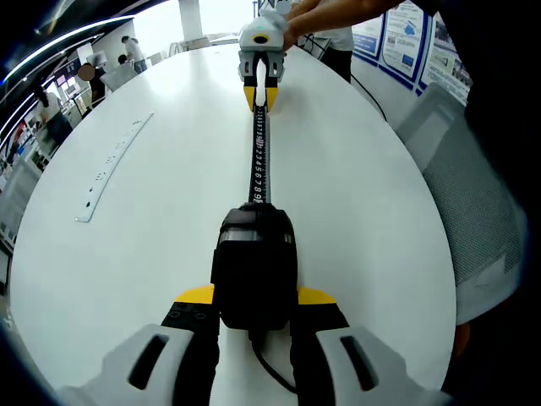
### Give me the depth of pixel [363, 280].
5.9 inches

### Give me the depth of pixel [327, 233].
7.0 inches

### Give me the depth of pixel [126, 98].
18.1 inches

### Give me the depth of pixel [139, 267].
6.0 inches

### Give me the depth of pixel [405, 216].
7.4 inches

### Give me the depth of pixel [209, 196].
7.9 inches

